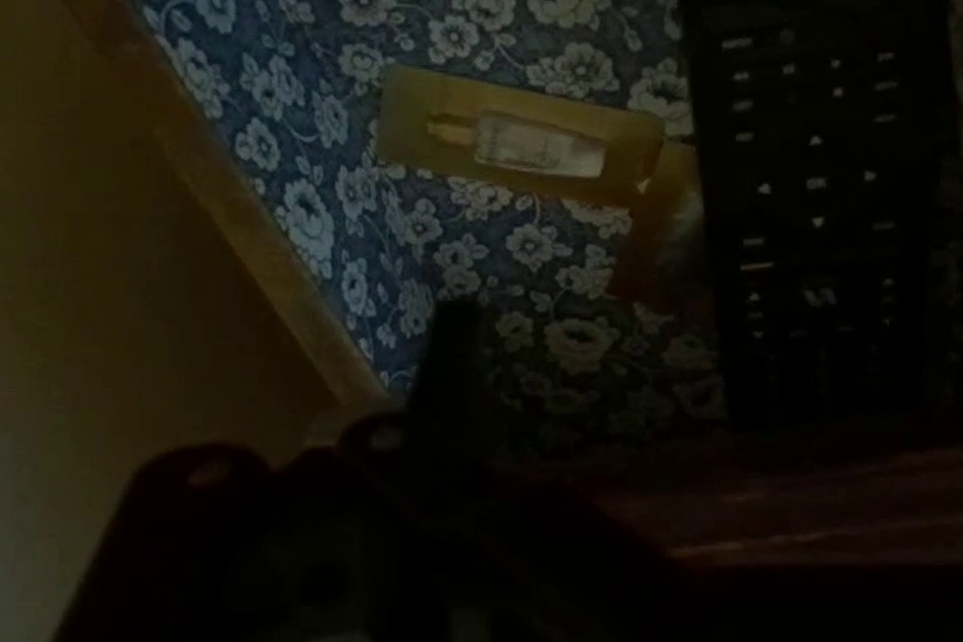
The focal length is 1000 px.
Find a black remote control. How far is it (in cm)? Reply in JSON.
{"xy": [813, 22], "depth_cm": 21.2}
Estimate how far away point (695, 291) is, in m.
0.294
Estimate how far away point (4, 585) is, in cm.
38.1
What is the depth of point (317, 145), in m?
0.244
